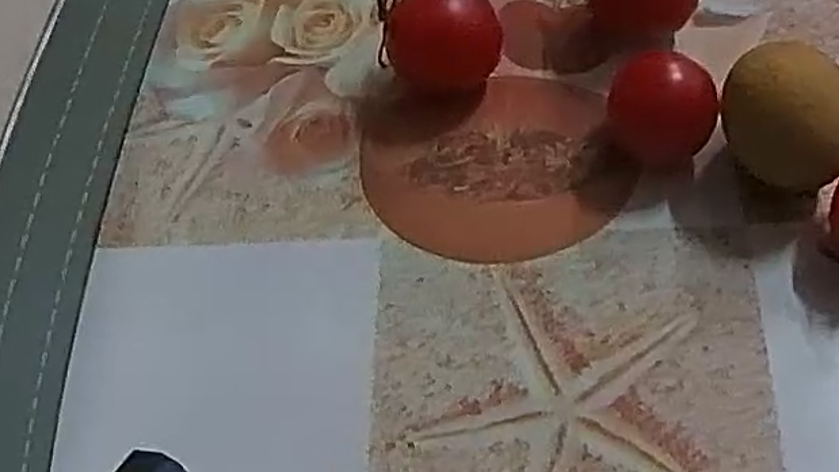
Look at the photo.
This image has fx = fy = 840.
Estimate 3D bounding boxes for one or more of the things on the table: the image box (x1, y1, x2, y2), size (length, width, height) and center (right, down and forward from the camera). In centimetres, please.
1. red cherry tomato: [606, 49, 720, 168]; [1.8, 1.6, 1.8]; [4.3, -2.1, 14.4] cm

